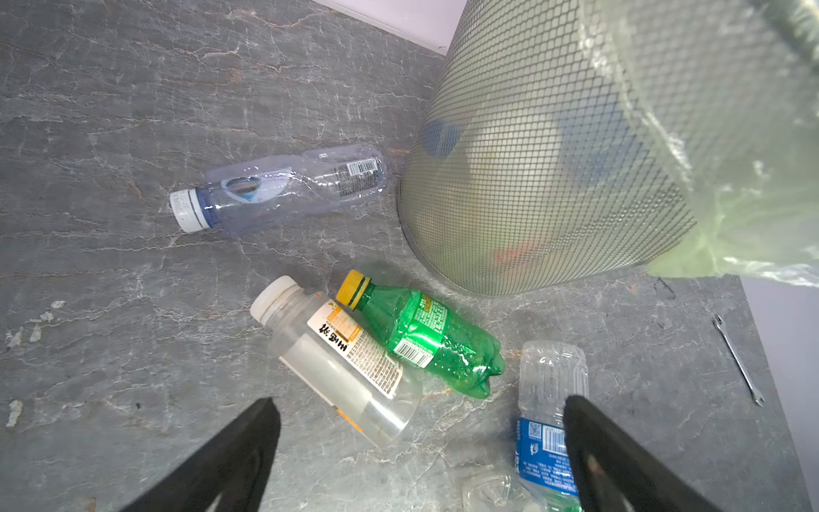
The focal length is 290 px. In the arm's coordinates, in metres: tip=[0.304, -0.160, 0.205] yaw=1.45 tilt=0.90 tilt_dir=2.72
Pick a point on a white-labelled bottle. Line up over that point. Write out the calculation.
White-labelled bottle: pixel (346, 363)
Going straight down, the gripper lands at: (345, 395)
Offset right in the image ≈ -0.002 m
Offset up in the image ≈ 0.021 m
Image right, in the arm's axes = (cos(yaw), sin(yaw)) = (cos(1.45), sin(1.45)) = (0.121, 0.993)
Image up, in the arm's axes = (-sin(yaw), cos(yaw)) = (-0.993, 0.121)
Move = offset right · image right + offset up · image up = -0.002 · (0.121, 0.993) + 0.021 · (-0.993, 0.121) = (-0.021, 0.001) m
Goal = tip + move = (0.304, -0.160) + (-0.021, 0.001) = (0.283, -0.159) m
Length of the move = √((-0.021)² + 0.001²) = 0.021 m
Lined up to begin with (within 0.02 m)? 0.021 ≥ 0.02, so no
